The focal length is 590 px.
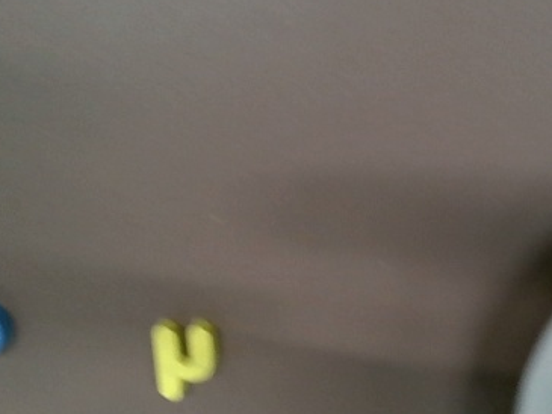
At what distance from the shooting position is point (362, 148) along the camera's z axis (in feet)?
0.744

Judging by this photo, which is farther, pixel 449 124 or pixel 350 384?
pixel 350 384

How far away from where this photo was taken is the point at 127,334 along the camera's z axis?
0.259 meters

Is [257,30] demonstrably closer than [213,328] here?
Yes

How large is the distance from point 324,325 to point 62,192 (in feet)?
0.390

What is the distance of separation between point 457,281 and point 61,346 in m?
0.172

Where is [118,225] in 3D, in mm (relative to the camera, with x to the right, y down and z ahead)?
(-63, 8, 248)

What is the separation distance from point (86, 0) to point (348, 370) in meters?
0.179

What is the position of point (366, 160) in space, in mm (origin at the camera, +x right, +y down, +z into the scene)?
(36, -18, 228)

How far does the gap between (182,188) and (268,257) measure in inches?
1.74

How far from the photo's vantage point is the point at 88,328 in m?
0.261

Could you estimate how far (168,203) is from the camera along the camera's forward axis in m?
0.243

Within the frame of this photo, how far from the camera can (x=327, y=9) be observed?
8.56 inches

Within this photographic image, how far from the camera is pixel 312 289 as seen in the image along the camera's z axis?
243mm

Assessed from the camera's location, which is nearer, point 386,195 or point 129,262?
point 386,195

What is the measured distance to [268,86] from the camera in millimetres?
227

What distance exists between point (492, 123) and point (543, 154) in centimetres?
2.4

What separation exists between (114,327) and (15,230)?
0.056 meters

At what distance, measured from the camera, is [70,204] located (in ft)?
0.815

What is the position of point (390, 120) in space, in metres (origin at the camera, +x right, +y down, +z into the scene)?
(0.044, -0.034, 0.223)

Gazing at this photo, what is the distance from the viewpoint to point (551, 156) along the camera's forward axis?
0.712 feet
